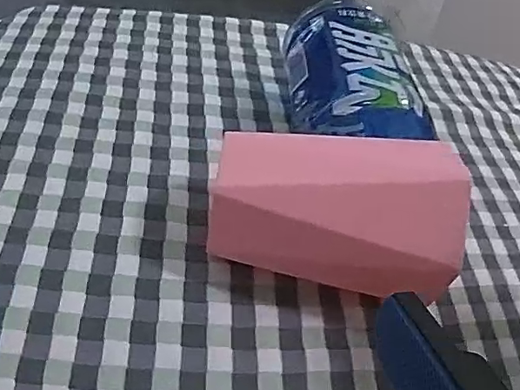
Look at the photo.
**In top-left-origin pixel coordinates, is the y of the pink faceted cup minus the y of the blue bottle at (x=354, y=77) negative or positive? Answer in JSON.**
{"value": "positive"}

**Suppose the image is rotated 180 degrees. Which of the pink faceted cup or the blue bottle at (x=354, y=77) would end up nearer the top edge? Answer in JSON.**
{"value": "the pink faceted cup"}

